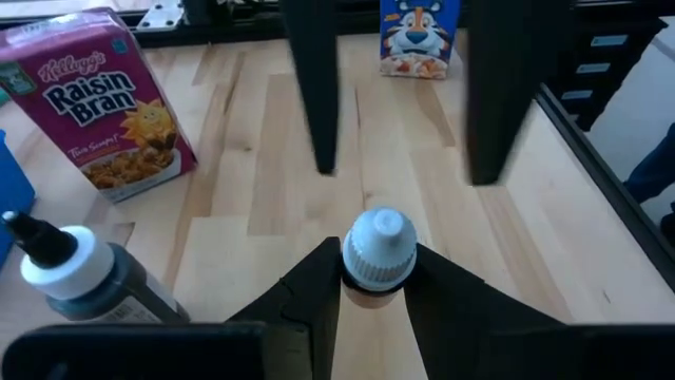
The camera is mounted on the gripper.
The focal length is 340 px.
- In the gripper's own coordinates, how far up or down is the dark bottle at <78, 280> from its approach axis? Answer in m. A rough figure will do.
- The TCP, moving up or down in the gripper's own frame to center on the dark bottle at <78, 280>, needs to go 0.02 m down.
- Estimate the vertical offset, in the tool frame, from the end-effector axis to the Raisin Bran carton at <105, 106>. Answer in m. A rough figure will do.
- The gripper's vertical error to the Raisin Bran carton at <105, 106>, expressed in its own frame, is 0.03 m up.
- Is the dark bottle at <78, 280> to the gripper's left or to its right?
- My answer: left.
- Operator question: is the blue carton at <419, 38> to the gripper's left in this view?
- no
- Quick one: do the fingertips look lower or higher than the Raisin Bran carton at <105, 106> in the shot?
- In the shot, the fingertips appear lower than the Raisin Bran carton at <105, 106>.
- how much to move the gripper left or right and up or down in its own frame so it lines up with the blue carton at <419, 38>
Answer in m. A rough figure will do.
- The alignment correction needed for the blue carton at <419, 38> in gripper coordinates is 0.07 m right and 0.08 m up.
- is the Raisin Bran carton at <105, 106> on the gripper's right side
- no
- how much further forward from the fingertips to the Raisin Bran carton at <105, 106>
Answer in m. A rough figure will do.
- The Raisin Bran carton at <105, 106> is 0.13 m ahead.
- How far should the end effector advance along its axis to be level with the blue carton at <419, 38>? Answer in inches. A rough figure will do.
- 11 in or so.
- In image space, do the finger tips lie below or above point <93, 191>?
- In the image, the finger tips are below point <93, 191>.
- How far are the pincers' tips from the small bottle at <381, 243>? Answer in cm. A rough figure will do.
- Around 3 cm, I'd say.
